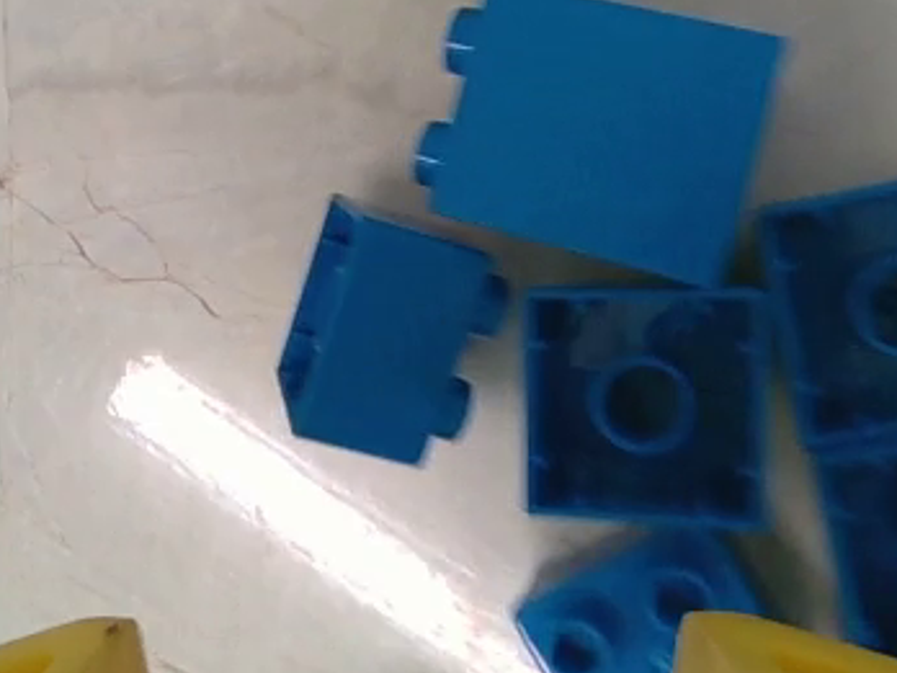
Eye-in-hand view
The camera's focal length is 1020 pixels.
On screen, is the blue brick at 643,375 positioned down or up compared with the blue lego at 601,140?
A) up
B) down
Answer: B
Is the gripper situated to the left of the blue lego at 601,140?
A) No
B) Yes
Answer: B
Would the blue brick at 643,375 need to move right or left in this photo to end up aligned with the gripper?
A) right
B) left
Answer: B
